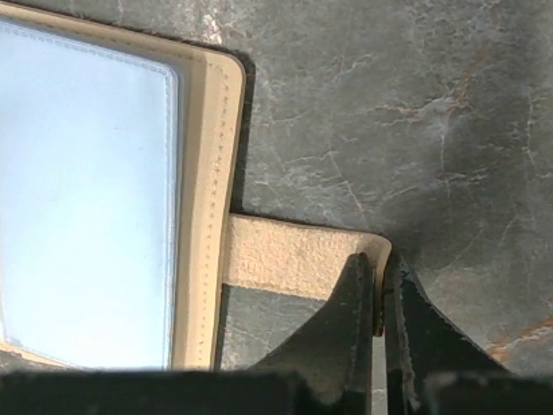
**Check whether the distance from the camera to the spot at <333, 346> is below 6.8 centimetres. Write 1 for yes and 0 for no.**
0

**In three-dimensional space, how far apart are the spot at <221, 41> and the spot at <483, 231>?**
7.8 centimetres

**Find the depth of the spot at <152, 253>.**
15.7 centimetres

